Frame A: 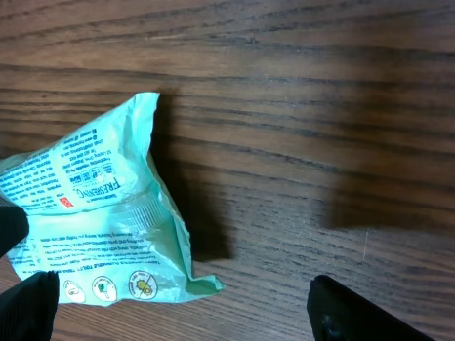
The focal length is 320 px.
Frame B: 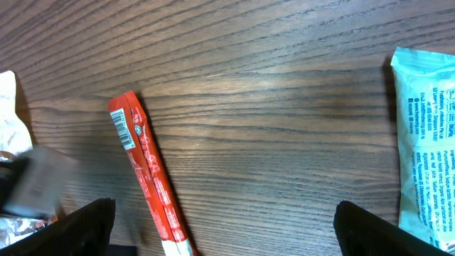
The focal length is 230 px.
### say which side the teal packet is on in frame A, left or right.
left

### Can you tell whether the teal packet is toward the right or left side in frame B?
right

